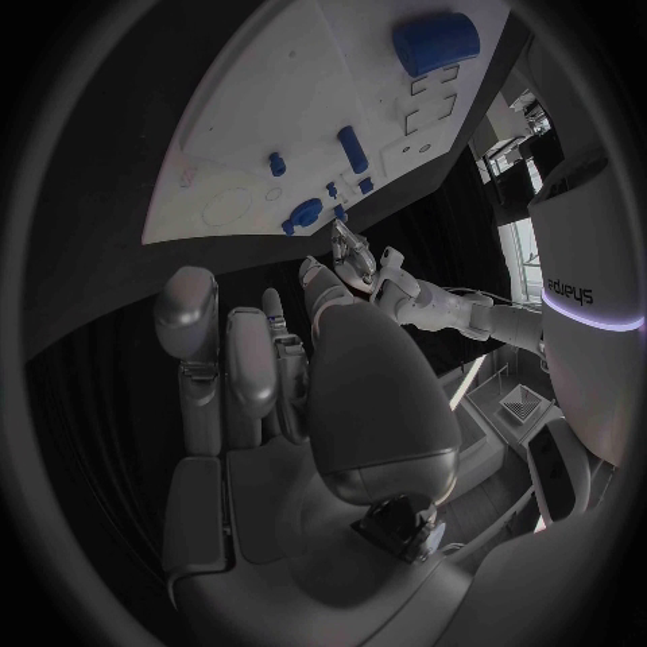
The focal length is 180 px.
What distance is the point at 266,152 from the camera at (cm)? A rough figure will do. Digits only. 12
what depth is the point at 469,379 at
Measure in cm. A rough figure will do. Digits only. 140
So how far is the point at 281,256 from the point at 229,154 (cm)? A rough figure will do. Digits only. 43
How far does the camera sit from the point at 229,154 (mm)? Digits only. 103
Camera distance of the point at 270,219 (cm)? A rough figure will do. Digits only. 26
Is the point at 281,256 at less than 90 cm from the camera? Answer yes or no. yes
